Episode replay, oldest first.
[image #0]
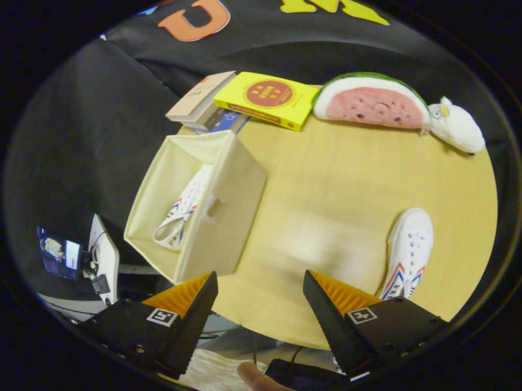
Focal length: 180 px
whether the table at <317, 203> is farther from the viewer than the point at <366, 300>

Yes

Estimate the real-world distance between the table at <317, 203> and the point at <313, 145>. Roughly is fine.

Roughly 165 millimeters

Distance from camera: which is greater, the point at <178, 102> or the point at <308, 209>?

The point at <178, 102>

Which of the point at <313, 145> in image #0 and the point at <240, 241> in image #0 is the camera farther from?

The point at <313, 145> in image #0

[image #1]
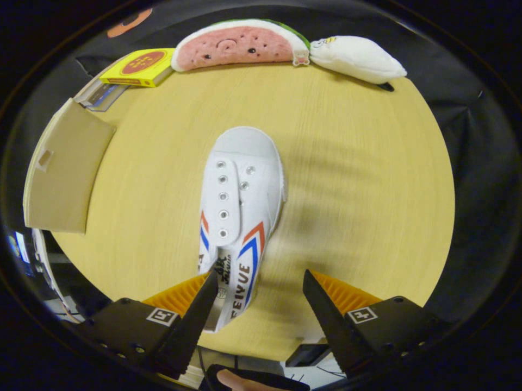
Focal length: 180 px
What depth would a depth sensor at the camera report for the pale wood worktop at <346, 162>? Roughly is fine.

Roughly 199 millimeters

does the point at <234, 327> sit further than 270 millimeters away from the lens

No

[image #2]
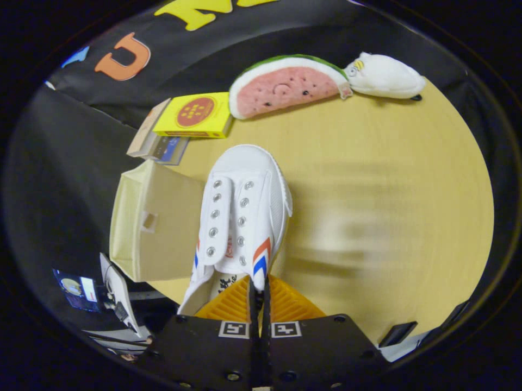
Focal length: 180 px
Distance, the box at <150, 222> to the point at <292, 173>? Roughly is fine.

Roughly 286 millimeters

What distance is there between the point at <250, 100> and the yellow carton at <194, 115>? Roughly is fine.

Roughly 195 millimeters

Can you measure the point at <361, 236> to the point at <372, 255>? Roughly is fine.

Roughly 40 millimeters

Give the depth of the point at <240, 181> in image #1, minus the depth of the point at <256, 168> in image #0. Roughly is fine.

-174 millimeters

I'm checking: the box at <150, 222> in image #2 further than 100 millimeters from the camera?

Yes

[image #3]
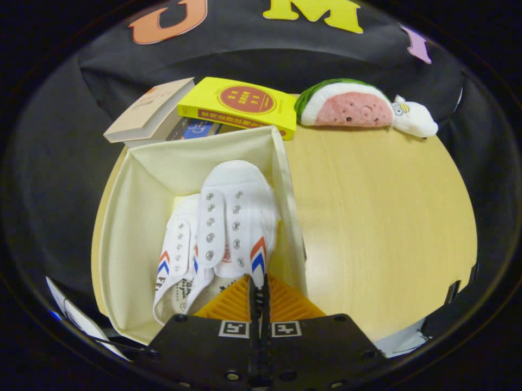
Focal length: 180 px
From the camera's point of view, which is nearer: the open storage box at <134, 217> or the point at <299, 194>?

The open storage box at <134, 217>

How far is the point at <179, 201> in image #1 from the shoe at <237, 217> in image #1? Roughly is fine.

Roughly 100 millimeters

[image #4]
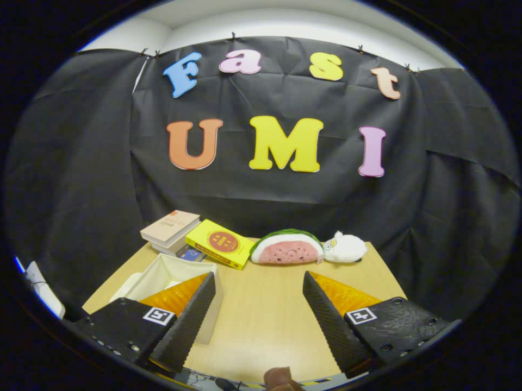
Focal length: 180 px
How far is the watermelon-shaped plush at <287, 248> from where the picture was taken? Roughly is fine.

Roughly 626 millimeters

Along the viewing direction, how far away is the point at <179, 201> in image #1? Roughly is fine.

Roughly 205 millimeters

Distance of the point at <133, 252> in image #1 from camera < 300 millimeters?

Yes

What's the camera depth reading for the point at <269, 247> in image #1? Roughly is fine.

Roughly 180 millimeters

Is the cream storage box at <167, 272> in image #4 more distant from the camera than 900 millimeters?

No

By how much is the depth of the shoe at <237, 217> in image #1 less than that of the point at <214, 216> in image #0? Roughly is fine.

92 millimeters

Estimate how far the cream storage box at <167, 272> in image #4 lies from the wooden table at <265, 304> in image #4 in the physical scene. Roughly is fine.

Roughly 335 millimeters

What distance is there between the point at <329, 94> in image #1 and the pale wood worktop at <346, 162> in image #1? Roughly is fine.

Roughly 160 millimeters

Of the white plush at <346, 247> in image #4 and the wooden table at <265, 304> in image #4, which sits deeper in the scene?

The white plush

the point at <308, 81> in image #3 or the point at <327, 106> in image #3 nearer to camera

The point at <327, 106> in image #3

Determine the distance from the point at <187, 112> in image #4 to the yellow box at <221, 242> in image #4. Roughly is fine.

Roughly 818 millimeters

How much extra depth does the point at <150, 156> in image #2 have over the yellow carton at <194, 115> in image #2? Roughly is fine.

Roughly 67 millimeters

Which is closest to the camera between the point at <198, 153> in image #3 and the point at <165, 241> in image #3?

The point at <198, 153> in image #3

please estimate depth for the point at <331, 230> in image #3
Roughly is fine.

Roughly 273 millimeters

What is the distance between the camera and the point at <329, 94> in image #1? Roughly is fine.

Roughly 238 millimeters

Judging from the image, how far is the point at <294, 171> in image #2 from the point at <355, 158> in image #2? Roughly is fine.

Roughly 120 millimeters

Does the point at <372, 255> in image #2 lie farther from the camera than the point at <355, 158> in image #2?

No

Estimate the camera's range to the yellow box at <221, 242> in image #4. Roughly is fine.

Roughly 663 millimeters

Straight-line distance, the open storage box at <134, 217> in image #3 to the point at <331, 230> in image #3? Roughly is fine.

Roughly 299 millimeters

